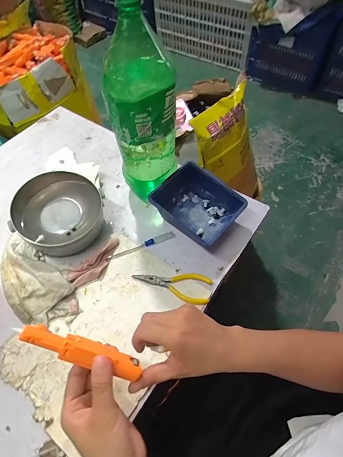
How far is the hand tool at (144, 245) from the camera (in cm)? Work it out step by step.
Edge pixels: (106, 258), (174, 234)
Real span across the view ≈ 12.9 cm
Span in pixels = √((174 − 106)² + (258 − 234)²) = 72 px
Focal length ≈ 280 px
Depth = focal length × real span ÷ span in pixels = 280 × 12.9 ÷ 72 = 50.2 cm
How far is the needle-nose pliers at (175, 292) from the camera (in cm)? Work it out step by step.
Edge pixels: (136, 280), (208, 298)
Real span across the view ≈ 12.4 cm
Span in pixels = √((208 − 136)² + (298 − 280)²) = 74 px
Depth = focal length × real span ÷ span in pixels = 280 × 12.4 ÷ 74 = 46.9 cm
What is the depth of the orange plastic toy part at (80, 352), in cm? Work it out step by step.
Edge pixels: (20, 333), (142, 370)
Real span across the view ≈ 12.7 cm
Span in pixels = √((142 − 20)² + (370 − 333)²) = 127 px
Depth = focal length × real span ÷ span in pixels = 280 × 12.7 ÷ 127 = 28.0 cm
